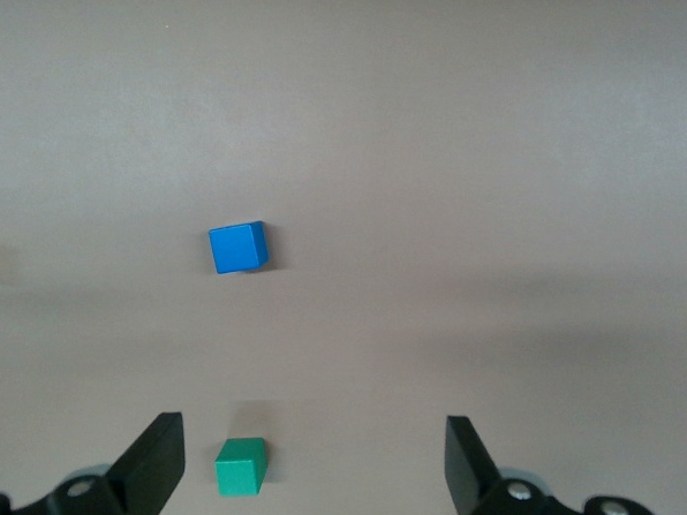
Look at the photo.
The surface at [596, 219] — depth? Looks like 0.515 m.
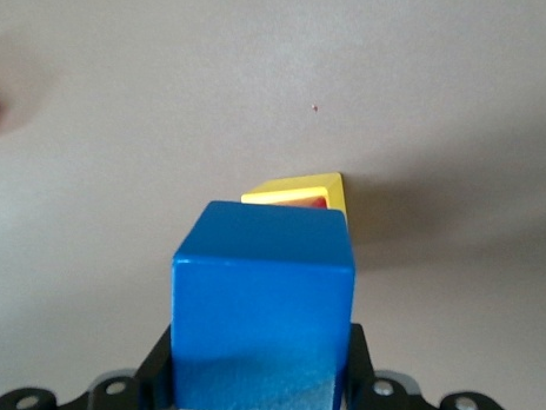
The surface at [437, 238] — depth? Looks like 0.276 m.
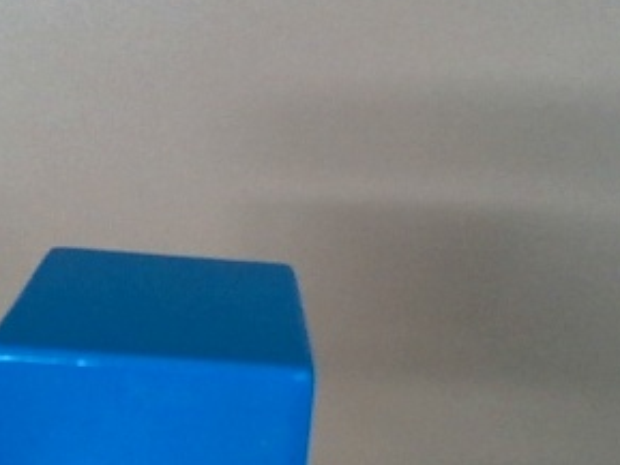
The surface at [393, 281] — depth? Looks like 0.354 m.
